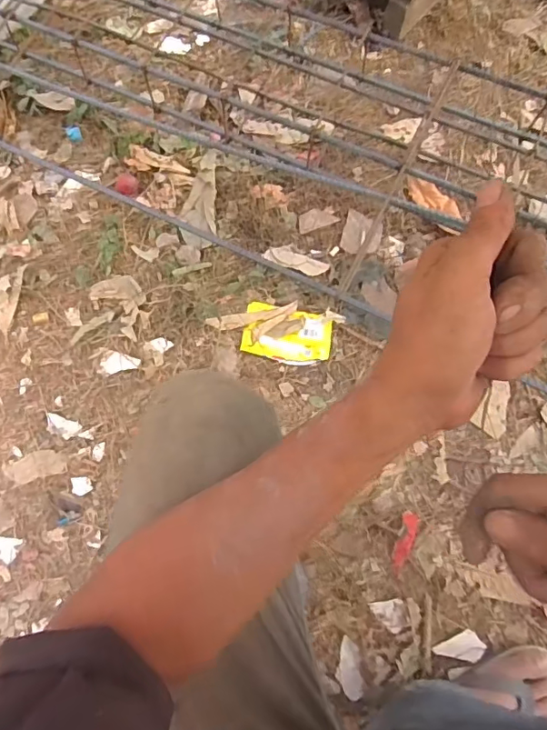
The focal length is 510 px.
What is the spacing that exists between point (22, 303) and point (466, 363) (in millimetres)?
813

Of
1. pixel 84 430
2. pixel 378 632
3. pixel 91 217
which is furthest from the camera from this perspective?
pixel 91 217

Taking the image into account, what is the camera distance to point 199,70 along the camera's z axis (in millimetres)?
1023

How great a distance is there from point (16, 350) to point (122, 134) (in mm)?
477

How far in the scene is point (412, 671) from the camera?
2.263ft

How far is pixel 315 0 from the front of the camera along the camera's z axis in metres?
1.084

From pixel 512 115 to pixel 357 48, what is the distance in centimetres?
33.8

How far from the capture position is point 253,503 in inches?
11.37

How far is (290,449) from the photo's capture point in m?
0.295

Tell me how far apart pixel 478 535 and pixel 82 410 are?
26.57 inches

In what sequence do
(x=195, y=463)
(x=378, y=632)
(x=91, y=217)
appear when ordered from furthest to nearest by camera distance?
(x=91, y=217) → (x=378, y=632) → (x=195, y=463)

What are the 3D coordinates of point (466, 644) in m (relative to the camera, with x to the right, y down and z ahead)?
(0.254, 0.371, 0.705)

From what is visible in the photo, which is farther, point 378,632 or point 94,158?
point 94,158

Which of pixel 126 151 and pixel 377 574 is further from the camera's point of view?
pixel 126 151

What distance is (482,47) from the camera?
1.050 m

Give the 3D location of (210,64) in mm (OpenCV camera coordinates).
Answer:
(-136, -636, 1056)

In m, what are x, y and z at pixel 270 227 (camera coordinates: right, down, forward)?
(-0.009, -0.250, 0.923)

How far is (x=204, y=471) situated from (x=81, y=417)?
53.1 cm

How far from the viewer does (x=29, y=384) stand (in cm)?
82.4

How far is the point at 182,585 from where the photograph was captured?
11.23 inches

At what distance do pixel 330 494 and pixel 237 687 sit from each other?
0.612ft

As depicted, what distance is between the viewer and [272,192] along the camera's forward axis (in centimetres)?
95.1

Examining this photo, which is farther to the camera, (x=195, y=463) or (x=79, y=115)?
(x=79, y=115)
